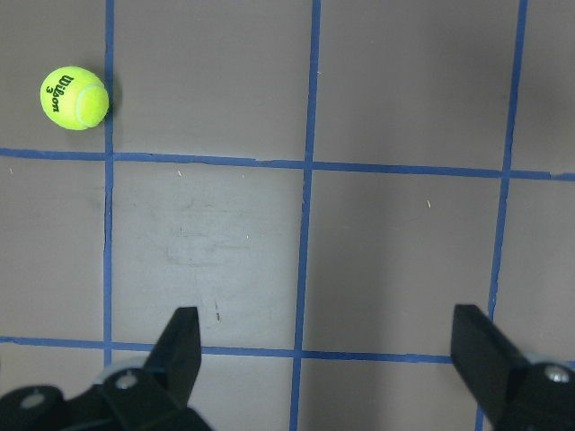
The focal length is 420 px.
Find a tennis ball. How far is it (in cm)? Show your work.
Position in the image: (75, 101)
Opposite edges: (74, 66), (74, 129)
Size in the image = 129 − 66 = 63 px
Real size ≈ 6.7 cm
Distance from the camera = focal length × real size ÷ size in the image = 420 × 6.7 ÷ 63 = 44.7 cm
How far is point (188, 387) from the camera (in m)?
0.13
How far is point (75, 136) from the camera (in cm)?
49.9
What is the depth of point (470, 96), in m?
0.50
